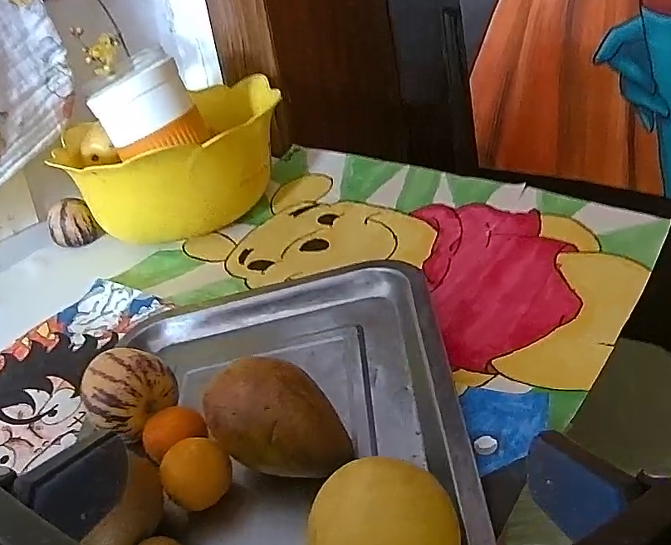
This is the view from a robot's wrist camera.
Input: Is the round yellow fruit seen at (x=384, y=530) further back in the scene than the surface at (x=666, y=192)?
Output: No
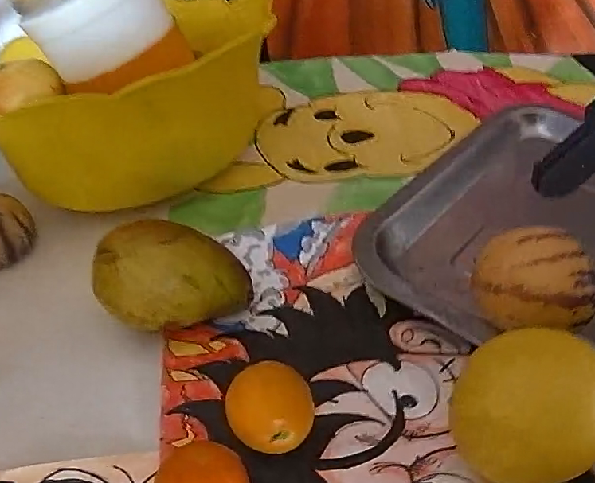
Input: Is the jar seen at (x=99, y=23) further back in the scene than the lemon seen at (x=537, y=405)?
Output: Yes
